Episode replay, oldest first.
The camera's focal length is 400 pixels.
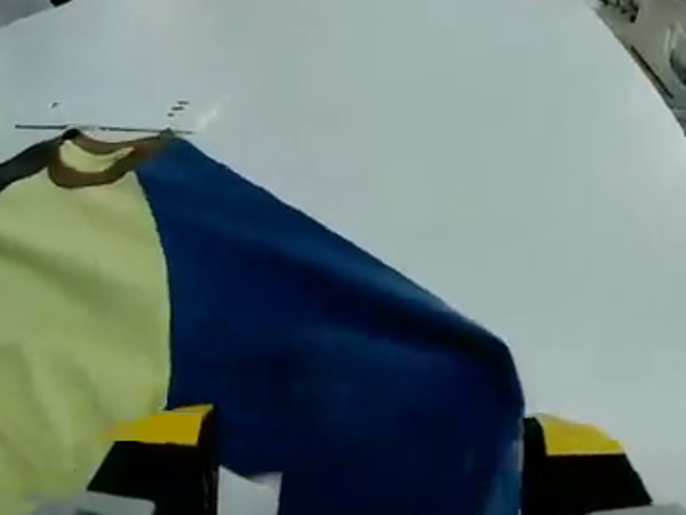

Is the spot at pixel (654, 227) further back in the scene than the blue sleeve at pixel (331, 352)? Yes
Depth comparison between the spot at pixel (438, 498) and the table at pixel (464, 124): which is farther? The table at pixel (464, 124)
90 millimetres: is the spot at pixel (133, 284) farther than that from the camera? Yes
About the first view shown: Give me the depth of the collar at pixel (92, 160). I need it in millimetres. 277 millimetres
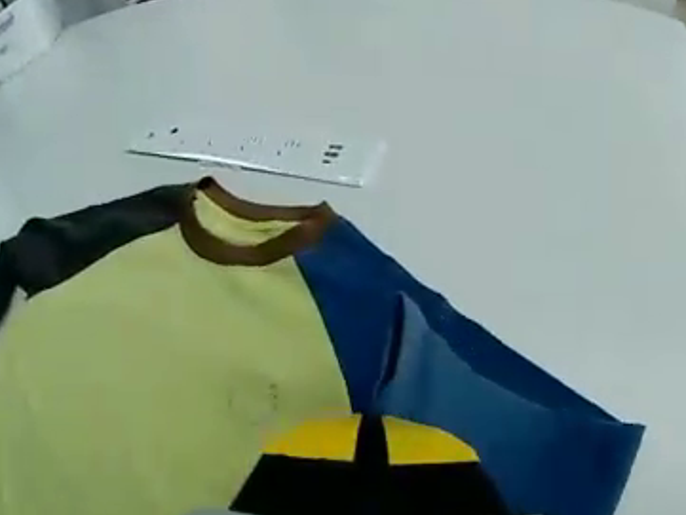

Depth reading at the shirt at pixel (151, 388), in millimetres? 235 millimetres
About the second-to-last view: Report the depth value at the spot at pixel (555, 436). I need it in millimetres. 87 millimetres
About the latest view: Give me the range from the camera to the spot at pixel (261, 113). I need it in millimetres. 397 millimetres
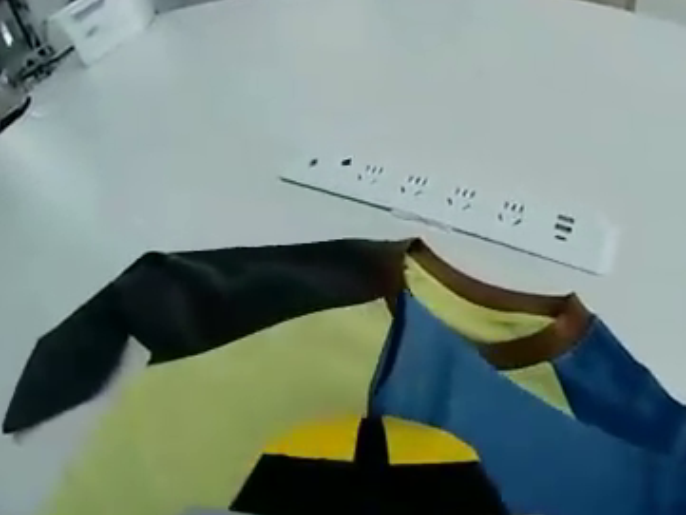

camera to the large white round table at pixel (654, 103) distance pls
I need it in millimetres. 327 millimetres
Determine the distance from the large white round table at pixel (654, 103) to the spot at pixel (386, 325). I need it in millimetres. 396 millimetres
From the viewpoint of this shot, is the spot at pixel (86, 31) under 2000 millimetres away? Yes
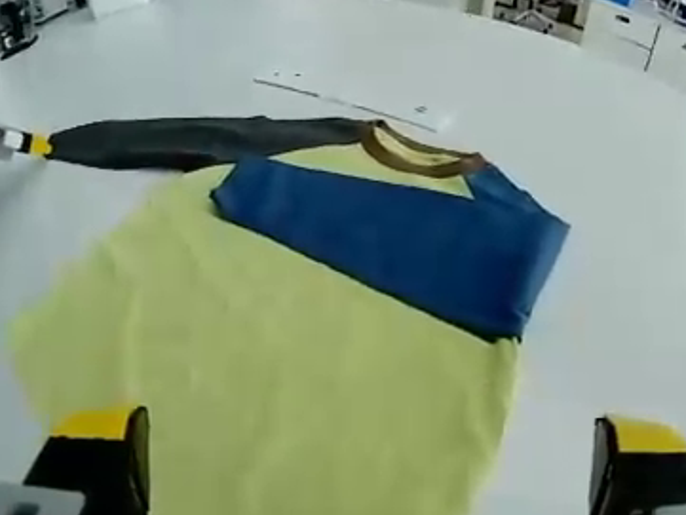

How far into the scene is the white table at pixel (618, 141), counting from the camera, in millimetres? 440 millimetres
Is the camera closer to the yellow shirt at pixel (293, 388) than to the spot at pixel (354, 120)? Yes
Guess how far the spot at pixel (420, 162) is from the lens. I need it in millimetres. 389 millimetres
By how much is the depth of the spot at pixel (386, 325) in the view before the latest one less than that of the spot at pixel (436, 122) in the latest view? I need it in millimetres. 196 millimetres
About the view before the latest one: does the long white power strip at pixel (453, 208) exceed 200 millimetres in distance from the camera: Yes
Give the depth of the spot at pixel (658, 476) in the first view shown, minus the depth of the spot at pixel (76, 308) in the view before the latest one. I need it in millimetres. -210 millimetres
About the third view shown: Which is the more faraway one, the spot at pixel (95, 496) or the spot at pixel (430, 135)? The spot at pixel (430, 135)
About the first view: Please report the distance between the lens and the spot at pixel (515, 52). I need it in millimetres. 379 millimetres
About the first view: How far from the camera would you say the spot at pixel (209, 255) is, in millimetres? 212 millimetres
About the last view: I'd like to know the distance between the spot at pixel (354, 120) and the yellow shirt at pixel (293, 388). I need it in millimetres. 317 millimetres
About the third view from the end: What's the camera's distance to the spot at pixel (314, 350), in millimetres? 235 millimetres
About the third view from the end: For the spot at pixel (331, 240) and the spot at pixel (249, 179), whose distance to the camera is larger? The spot at pixel (249, 179)
